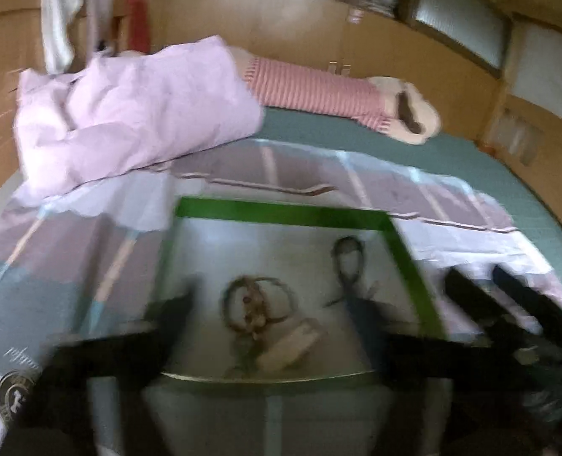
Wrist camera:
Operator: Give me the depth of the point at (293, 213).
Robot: Roughly 12.5 inches.
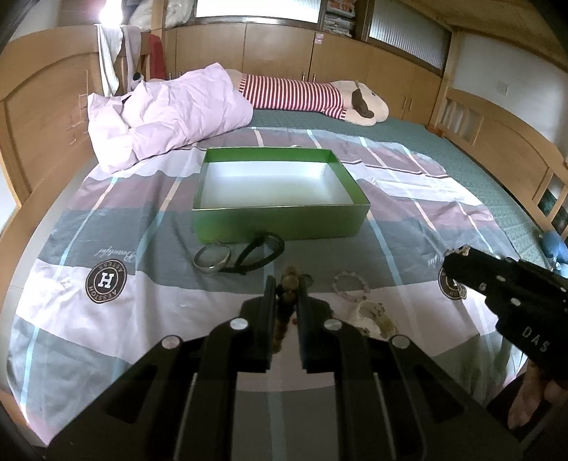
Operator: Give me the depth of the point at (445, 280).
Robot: Roughly 12.7 inches.
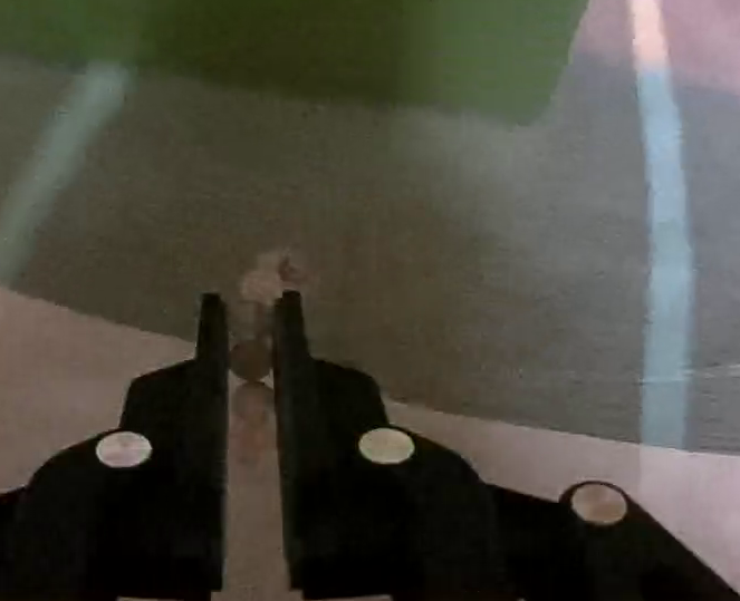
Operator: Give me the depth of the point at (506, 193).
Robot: Roughly 8.7 inches.
